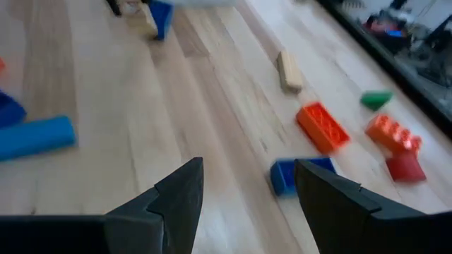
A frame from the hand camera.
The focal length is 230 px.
Seen from the camera, the small orange block at (325, 132) lies at a depth of 26.8cm.
The blue block at (32, 137) appears at a camera distance of 19.1cm.
The end effector reaches the small red plastic cube at (405, 170) with its fingertips after moving 20.0cm right, 8.8cm down and 14.2cm forward.
